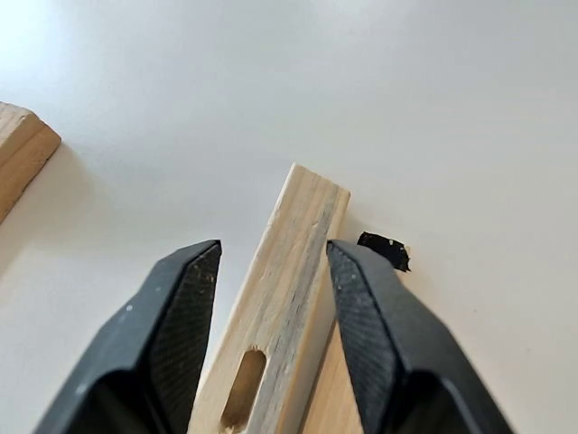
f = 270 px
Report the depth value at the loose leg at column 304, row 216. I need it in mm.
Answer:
137 mm
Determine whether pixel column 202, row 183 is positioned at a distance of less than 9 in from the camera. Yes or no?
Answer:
Yes
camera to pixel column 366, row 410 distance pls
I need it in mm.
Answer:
66 mm
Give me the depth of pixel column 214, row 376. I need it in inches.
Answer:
4 in
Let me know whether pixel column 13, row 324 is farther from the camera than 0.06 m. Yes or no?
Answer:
Yes
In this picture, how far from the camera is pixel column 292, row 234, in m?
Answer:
0.13 m
